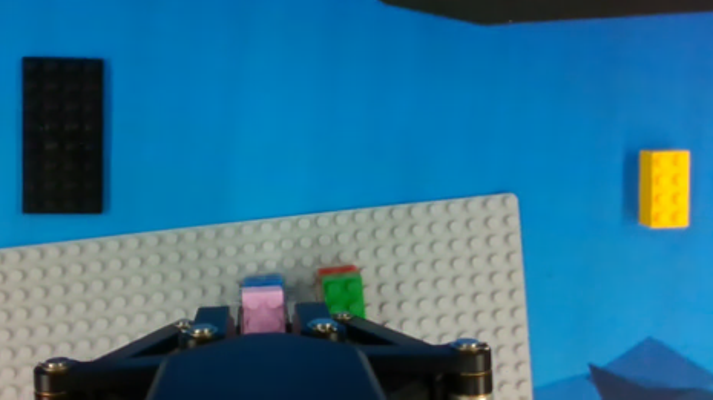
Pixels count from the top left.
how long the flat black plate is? 6.5 cm
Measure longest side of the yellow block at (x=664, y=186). 3.2 cm
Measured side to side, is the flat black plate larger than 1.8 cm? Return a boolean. True
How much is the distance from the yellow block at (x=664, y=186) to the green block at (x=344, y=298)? 14.3 cm
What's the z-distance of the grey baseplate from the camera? 29.0 cm
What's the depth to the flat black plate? 28.8 cm
